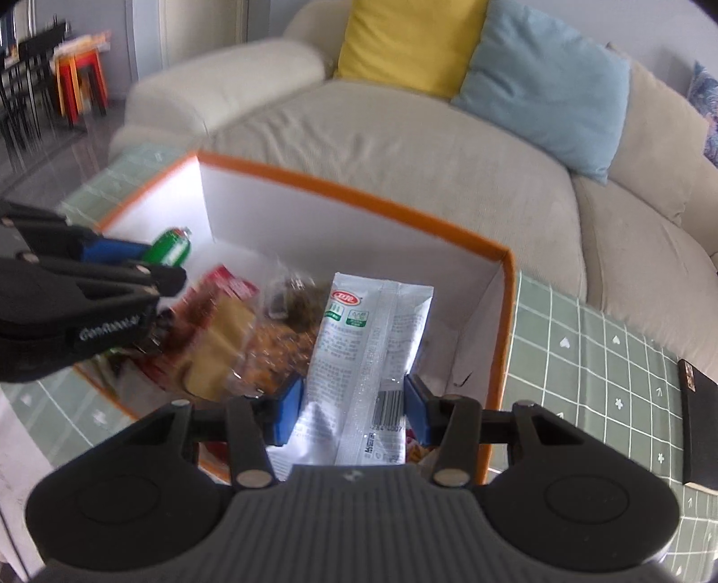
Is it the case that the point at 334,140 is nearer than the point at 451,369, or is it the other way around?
the point at 451,369

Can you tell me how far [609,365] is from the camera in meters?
0.321

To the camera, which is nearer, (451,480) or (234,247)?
(451,480)

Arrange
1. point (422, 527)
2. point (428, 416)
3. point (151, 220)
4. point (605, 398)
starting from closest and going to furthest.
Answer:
1. point (422, 527)
2. point (428, 416)
3. point (151, 220)
4. point (605, 398)

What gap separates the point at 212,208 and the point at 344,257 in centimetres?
15.1

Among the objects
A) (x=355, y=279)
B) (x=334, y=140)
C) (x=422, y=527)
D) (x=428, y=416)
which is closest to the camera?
(x=422, y=527)

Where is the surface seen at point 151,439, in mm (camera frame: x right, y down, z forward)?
(-52, 35, 69)

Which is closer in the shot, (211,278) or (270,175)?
(270,175)

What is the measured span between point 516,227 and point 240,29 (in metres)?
2.794

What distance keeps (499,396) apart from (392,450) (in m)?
0.070

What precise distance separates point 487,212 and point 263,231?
0.332 m

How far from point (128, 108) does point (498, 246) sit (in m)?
0.841

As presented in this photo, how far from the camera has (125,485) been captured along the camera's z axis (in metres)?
0.046

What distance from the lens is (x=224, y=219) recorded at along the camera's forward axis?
32.4cm

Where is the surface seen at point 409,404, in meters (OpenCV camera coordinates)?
(0.021, 0.040, 0.126)

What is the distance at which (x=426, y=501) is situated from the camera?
0.049 meters

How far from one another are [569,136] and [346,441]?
0.842 meters

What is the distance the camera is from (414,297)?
6.97 inches

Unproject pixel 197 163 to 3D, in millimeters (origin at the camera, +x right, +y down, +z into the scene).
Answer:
(-150, -133, 277)

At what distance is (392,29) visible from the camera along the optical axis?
2.251ft

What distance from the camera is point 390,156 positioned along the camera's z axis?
1.685 feet

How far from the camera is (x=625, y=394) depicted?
297mm

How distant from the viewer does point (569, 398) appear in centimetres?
28.9
